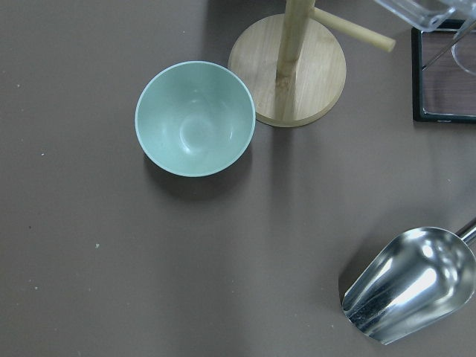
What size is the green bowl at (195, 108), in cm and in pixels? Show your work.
Real size ≈ 13.3 cm
Opposite edges: (135, 119), (254, 119)
Apparent size = 254 − 135 = 119 px
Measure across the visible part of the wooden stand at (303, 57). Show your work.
Real size ≈ 14.1 cm
Opposite edges: (265, 17), (340, 95)
Apparent size = √((340 − 265)² + (95 − 17)²) = 108 px
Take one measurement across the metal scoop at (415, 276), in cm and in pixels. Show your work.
Real size ≈ 9.9 cm
Opposite edges: (394, 238), (438, 318)
Apparent size = √((438 − 394)² + (318 − 238)²) = 91 px
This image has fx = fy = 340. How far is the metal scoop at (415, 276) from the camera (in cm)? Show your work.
Distance from the camera = focal length × real size / apparent size = 340 × 9.9 / 91 = 37.0 cm
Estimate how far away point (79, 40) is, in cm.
46.3
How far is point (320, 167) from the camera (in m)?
0.427
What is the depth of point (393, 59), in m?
0.447
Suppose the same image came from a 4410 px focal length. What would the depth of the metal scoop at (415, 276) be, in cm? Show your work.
Distance from the camera = focal length × real size / apparent size = 4410 × 9.9 / 91 = 479.8 cm
